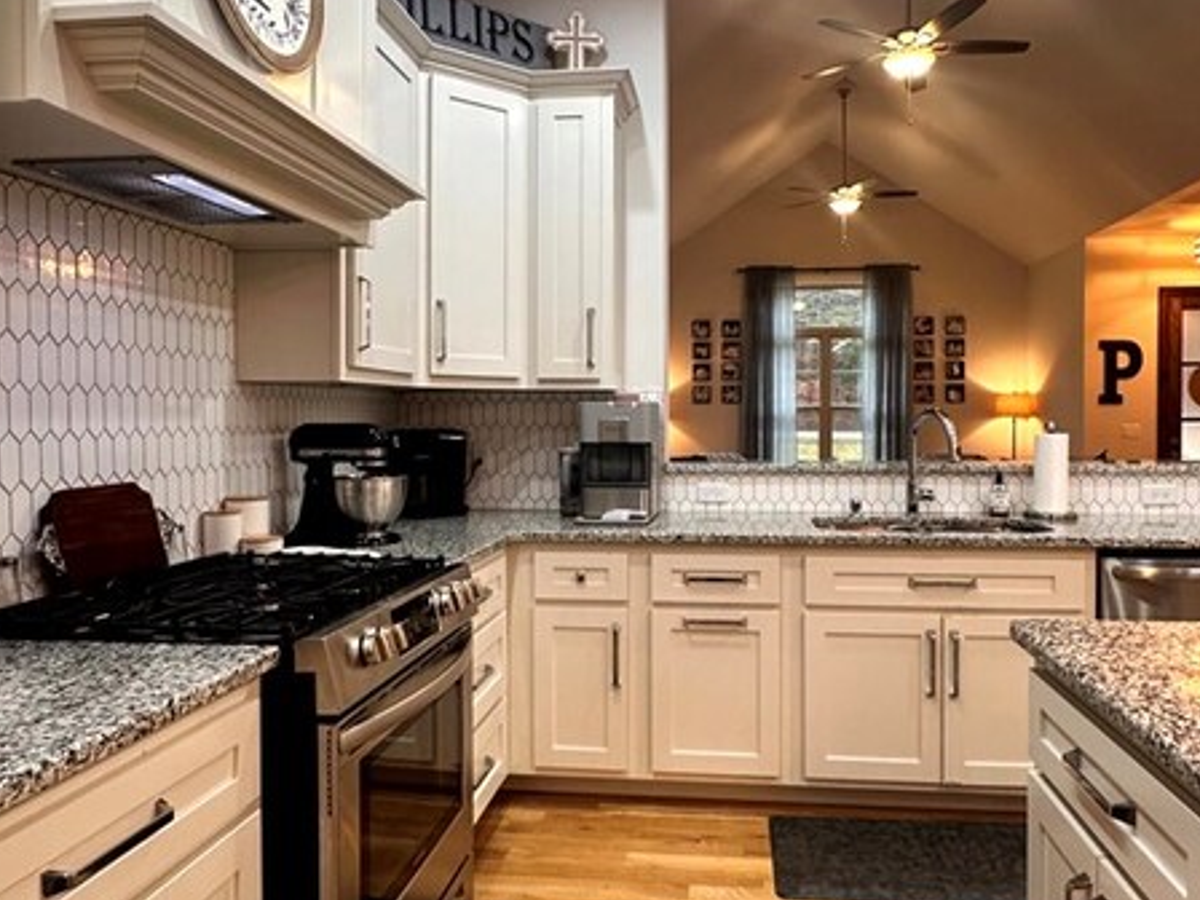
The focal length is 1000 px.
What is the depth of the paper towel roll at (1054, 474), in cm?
350.2
